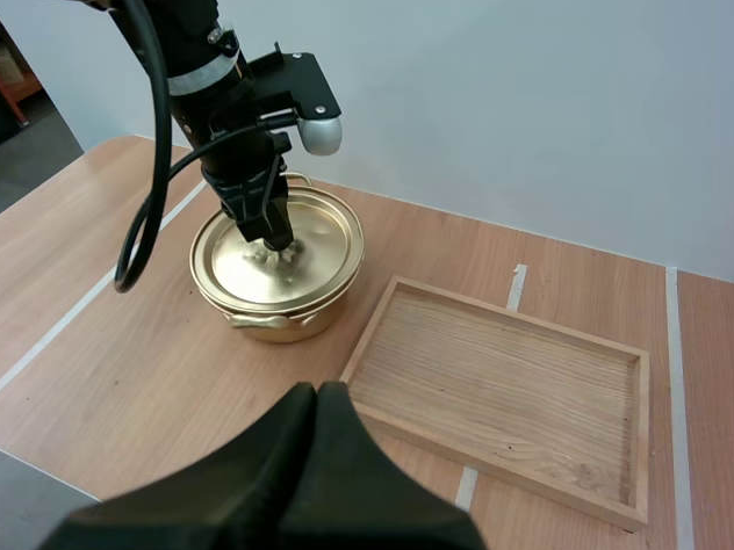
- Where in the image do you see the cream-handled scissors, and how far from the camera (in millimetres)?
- I don't see any cream-handled scissors in this image.
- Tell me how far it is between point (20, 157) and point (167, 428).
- Best guess: 2176 millimeters.
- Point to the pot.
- (274, 317)
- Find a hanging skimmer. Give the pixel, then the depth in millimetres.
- There isn't a hanging skimmer in this view.
